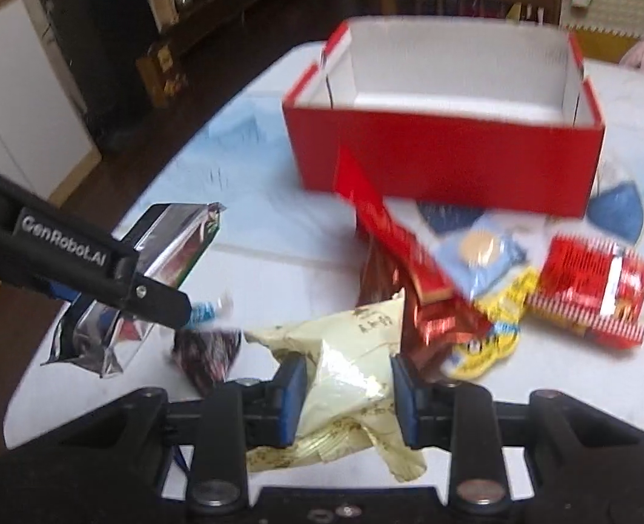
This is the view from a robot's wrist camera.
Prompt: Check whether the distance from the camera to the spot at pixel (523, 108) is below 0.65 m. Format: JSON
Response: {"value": true}

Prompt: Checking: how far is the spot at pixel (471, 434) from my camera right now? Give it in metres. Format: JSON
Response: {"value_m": 0.075}

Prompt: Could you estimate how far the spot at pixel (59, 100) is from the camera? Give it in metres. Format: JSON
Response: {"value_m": 1.827}

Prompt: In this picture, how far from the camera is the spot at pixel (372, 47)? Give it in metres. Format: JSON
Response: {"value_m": 0.528}

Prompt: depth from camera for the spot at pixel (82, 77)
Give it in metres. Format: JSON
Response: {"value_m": 2.103}

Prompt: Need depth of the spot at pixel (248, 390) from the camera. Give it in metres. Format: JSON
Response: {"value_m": 0.105}

